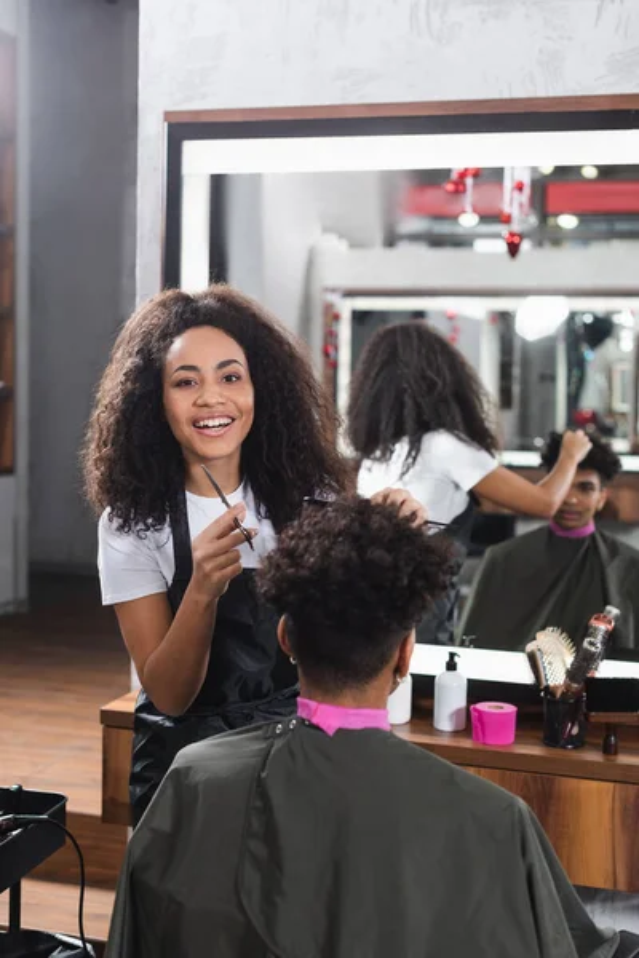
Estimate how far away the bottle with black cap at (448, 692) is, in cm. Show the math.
Edge pixels: (450, 651), (450, 733)
Actual span ~ 16.6 cm
Span in pixels = 733 - 651 = 82 px
Focal length ~ 1080 px
Distance = focal length * actual span / span in pixels = 1080 * 16.6 / 82 = 218.6 cm
